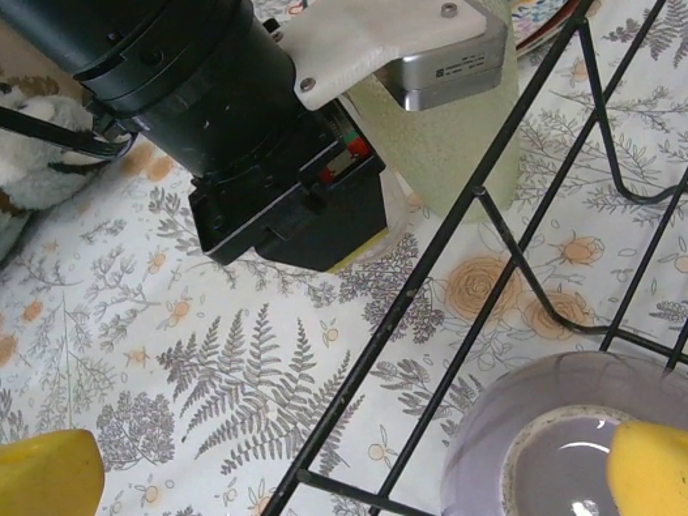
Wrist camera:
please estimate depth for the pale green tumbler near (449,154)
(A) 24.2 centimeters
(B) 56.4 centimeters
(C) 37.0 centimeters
A
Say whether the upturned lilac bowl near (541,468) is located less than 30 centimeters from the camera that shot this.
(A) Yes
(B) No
A
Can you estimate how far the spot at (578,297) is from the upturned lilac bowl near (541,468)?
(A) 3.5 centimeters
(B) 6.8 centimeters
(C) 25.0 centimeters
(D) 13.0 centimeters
D
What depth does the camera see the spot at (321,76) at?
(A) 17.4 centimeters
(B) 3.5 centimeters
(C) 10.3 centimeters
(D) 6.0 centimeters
A
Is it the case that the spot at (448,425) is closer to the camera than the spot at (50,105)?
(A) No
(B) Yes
B
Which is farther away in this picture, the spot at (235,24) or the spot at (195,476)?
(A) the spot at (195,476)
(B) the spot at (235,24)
A
